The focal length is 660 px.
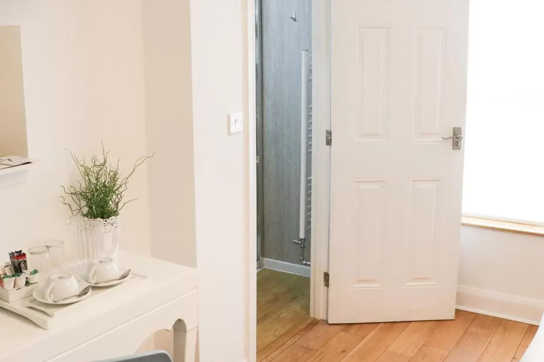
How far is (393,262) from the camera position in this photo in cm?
364

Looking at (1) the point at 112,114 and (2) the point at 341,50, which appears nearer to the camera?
(1) the point at 112,114

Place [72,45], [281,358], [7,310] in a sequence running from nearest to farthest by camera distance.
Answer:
[7,310] < [72,45] < [281,358]

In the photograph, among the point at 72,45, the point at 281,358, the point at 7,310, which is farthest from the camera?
the point at 281,358

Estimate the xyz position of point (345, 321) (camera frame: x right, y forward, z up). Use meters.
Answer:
(0.40, 3.66, -0.77)

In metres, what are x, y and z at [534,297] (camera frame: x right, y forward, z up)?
(1.43, 3.70, -0.64)

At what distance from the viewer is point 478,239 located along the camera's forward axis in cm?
379

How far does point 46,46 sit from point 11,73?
0.58ft

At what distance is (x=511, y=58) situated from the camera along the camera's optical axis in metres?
3.69

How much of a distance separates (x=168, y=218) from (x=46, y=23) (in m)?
0.90

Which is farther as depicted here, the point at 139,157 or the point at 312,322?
the point at 312,322

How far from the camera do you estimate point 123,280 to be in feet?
6.87

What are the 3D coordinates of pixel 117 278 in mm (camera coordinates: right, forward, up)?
(-491, 2065, -309)

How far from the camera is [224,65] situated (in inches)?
104

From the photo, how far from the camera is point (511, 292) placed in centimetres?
375

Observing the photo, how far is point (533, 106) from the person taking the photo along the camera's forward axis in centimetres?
367

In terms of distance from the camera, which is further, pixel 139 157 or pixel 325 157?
pixel 325 157

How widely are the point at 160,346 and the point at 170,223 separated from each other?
1.71 ft

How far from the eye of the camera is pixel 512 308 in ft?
12.3

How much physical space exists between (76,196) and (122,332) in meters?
0.60

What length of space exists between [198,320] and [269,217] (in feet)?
6.67

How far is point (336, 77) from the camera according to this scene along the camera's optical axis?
3441mm

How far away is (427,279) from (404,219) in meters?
0.37
